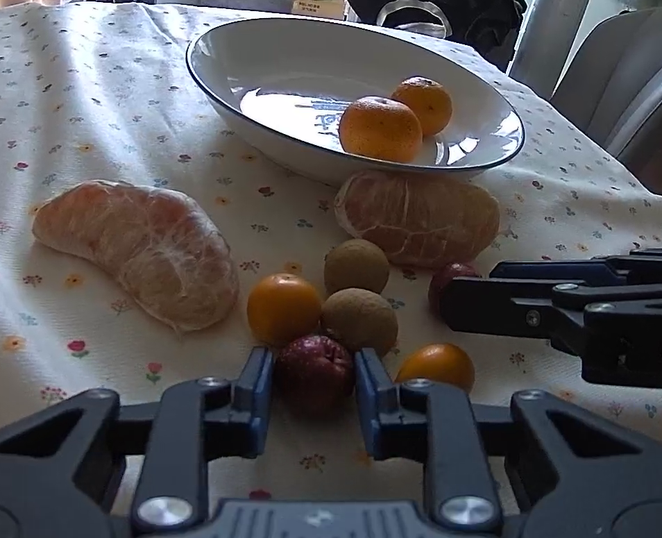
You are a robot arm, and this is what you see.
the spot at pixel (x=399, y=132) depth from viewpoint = 25.8 centimetres
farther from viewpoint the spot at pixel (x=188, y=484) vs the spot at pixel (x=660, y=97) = the spot at pixel (x=660, y=97)
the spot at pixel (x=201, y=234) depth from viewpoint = 19.0 centimetres
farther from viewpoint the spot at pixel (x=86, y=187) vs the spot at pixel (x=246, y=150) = the spot at pixel (x=246, y=150)
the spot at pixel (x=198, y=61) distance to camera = 27.3 centimetres
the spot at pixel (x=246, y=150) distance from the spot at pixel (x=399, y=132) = 8.5 centimetres
